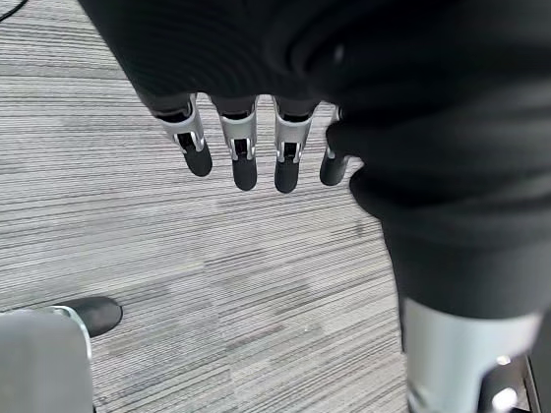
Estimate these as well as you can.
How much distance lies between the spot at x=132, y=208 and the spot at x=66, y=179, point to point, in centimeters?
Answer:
11.2 cm
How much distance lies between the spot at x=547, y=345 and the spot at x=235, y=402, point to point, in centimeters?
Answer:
62.0 cm
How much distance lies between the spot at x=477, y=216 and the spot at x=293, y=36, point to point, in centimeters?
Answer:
5.1 cm
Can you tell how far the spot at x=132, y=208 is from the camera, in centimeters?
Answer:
56.1 cm
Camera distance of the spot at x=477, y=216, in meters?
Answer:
0.061 m
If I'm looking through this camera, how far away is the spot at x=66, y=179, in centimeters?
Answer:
52.5 cm
